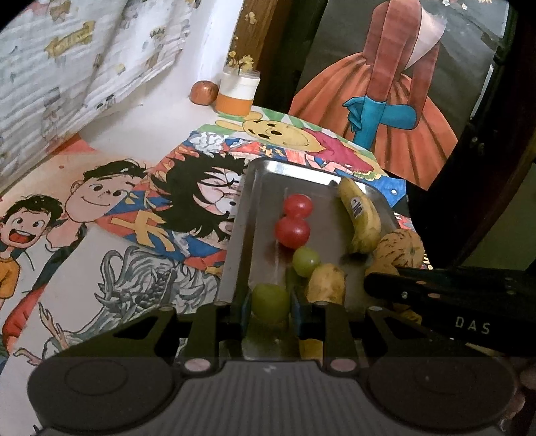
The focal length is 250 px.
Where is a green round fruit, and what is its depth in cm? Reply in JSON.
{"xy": [270, 302], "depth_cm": 14.4}
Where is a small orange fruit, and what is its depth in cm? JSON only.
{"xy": [203, 92], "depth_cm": 48.5}
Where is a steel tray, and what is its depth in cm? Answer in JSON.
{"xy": [265, 188], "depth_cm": 30.3}
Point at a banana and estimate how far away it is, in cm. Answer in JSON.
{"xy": [362, 215], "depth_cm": 26.7}
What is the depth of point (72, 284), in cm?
13.3
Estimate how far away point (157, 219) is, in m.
0.213
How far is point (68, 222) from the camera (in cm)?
17.6
